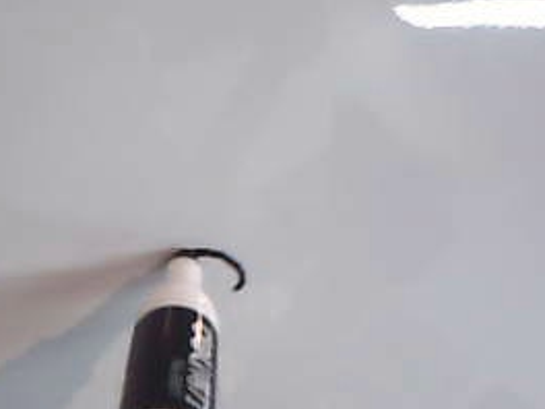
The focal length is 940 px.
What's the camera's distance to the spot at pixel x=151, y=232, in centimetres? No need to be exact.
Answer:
19 centimetres
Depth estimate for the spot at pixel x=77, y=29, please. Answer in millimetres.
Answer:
196 millimetres
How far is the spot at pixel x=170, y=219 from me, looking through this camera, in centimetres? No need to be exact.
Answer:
20 centimetres
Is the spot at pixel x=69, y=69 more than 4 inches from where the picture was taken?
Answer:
yes
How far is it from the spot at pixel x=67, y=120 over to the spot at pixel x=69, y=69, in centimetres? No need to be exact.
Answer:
1 centimetre
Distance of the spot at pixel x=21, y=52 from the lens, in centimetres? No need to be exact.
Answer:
19 centimetres
